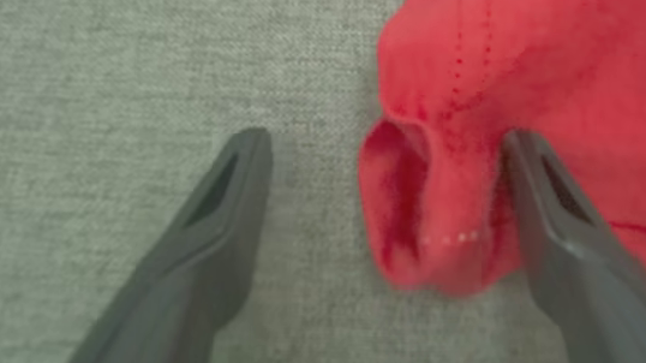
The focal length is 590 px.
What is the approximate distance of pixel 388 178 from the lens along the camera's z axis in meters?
0.101

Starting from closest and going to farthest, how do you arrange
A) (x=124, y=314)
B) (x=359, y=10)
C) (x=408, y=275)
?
1. (x=124, y=314)
2. (x=408, y=275)
3. (x=359, y=10)

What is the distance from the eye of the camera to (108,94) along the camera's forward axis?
10.9 centimetres

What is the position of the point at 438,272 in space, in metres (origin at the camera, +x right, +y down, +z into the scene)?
(0.018, 0.014, 0.092)

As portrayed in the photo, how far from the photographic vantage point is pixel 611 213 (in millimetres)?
99

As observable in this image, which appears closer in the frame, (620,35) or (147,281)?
(147,281)

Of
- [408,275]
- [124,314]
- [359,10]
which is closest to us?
[124,314]

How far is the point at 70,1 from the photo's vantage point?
117 mm

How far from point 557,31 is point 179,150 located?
0.072 m

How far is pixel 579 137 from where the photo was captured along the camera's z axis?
10.3cm

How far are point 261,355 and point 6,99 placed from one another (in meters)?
0.065

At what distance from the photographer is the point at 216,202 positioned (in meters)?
0.092

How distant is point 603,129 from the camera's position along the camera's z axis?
0.338ft

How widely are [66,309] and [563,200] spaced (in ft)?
0.259

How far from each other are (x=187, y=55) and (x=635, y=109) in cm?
8.6

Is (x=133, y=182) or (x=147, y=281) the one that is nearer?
(x=147, y=281)

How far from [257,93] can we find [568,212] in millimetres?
59

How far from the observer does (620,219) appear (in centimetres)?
9.9

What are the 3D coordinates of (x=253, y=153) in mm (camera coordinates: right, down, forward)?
(-11, -5, 96)

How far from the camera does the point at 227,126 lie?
0.351ft

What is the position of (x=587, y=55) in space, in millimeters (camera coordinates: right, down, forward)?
(49, -23, 103)

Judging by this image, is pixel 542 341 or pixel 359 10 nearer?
pixel 542 341

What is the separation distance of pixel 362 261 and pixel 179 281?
3.3 cm
